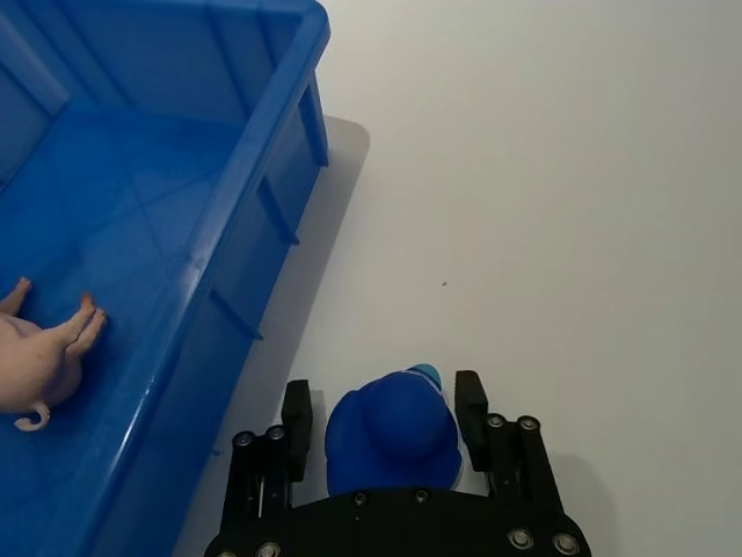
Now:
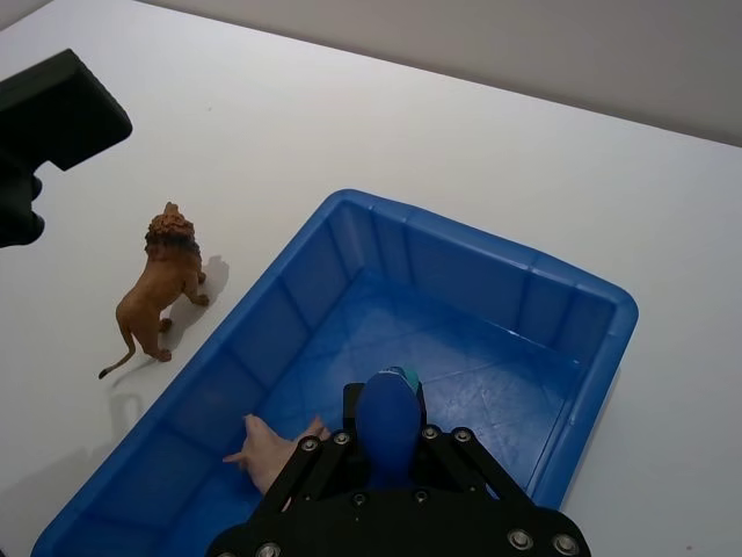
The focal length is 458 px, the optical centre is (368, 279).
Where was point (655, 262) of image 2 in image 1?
[400, 31]
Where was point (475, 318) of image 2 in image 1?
[208, 122]
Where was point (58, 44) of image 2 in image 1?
out of view
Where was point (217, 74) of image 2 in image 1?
out of view
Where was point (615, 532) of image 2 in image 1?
[374, 289]
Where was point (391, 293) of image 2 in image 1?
[107, 120]
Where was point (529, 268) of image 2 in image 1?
[206, 1]
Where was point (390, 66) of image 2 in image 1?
out of view
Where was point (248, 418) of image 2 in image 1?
out of view
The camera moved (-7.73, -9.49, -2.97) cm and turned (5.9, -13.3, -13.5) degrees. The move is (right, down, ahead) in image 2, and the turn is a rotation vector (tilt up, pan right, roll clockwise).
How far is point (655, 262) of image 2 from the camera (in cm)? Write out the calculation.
Same point in image 1: (400, 31)
Lens distortion: small
Corrected for the turn = (400, 31) rotated by (-5.9, 13.3, 13.5) degrees = (559, 103)
Disparity in y = 103 - 262 = -159 px
Pixels from centre = 103 - 279 = -176 px
Depth = (focal length * move down - pixels from centre * move ahead) / disparity = (458 * (-9.49) - (-176) * (-2.97)) / (-159) = (-4346.42 - 522.72) / (-159) = -4869.14 / (-159) = 30.6 cm
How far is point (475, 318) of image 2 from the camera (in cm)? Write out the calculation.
Same point in image 1: (208, 122)
Lens distortion: small
Corrected for the turn = (208, 122) rotated by (-5.9, 13.3, 13.5) degrees = (355, 160)
Disparity in y = 160 - 318 = -158 px
Pixels from centre = 160 - 279 = -119 px
Depth = (focal length * move down - pixels from centre * move ahead) / disparity = (458 * (-9.49) - (-119) * (-2.97)) / (-158) = (-4346.42 - 353.43) / (-158) = -4699.85 / (-158) = 29.7 cm
